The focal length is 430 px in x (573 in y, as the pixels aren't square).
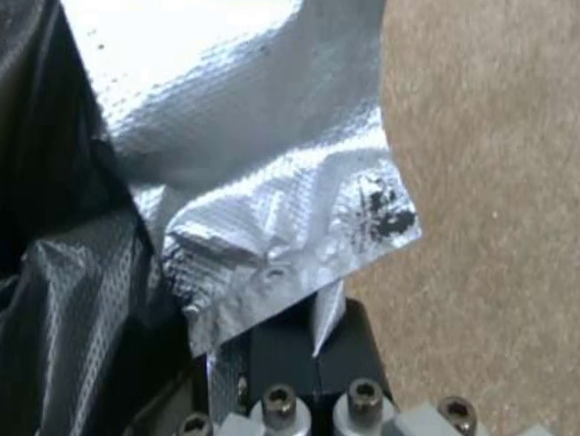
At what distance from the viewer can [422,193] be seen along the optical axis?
380 millimetres

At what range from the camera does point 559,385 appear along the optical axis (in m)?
0.318

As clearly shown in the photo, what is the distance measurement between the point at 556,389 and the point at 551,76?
19.6 centimetres

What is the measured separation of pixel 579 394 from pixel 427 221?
14.3 cm

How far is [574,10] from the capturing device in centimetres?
39.2

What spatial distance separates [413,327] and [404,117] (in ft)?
0.472

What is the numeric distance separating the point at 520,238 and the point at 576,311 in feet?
0.181

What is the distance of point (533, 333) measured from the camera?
0.331 meters

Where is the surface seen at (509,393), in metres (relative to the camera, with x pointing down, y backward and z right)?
(0.098, -0.323, 0.162)

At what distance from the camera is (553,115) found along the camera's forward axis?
14.66 inches

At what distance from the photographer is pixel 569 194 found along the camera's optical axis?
0.352 metres

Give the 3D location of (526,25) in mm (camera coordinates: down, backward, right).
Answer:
(-128, -399, 210)

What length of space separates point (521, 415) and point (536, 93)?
0.202 m

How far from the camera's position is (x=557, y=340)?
1.071 ft

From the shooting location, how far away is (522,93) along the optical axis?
0.384m

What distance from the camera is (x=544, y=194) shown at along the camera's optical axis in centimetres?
35.7

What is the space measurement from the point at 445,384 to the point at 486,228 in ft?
0.334

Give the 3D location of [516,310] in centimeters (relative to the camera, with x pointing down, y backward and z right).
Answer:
(5.4, -33.8, 17.4)
